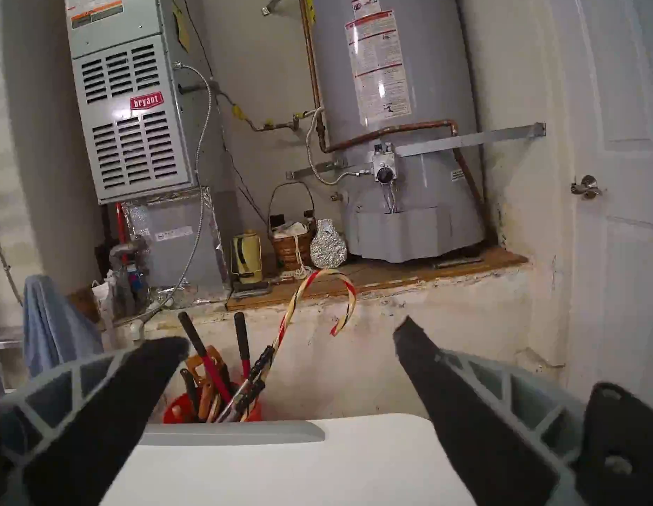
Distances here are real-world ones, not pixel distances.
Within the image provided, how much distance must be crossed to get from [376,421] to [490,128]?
1.37m

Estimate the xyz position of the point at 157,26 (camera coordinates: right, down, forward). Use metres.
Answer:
(-0.540, -0.747, 0.981)

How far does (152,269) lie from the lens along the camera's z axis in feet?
4.33

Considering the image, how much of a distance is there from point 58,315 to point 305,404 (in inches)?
36.16

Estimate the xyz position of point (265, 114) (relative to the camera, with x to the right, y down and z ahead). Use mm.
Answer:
(-315, -736, 1755)

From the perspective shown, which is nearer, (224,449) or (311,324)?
(224,449)

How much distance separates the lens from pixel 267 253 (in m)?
1.69

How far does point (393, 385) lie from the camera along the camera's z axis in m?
1.31

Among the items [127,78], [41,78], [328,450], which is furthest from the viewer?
[41,78]

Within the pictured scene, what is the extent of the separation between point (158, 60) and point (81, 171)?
74.0cm

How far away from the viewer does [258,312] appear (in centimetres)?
117.9

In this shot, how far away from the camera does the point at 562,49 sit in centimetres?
92.2

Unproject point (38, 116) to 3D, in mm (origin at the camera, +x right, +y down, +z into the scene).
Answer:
(-1137, -551, 1123)

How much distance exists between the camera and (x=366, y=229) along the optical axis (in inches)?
52.99

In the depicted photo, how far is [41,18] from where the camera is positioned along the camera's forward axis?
111.4 cm

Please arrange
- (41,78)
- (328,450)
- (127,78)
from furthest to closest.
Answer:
(41,78) > (127,78) > (328,450)

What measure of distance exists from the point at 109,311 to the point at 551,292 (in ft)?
5.31

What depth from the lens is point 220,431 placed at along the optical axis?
1.056ft

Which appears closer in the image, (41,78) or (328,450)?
(328,450)

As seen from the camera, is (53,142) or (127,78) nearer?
(127,78)

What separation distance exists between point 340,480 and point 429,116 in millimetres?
1238

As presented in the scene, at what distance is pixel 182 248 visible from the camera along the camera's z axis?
51.40 inches

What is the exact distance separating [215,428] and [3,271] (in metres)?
1.35
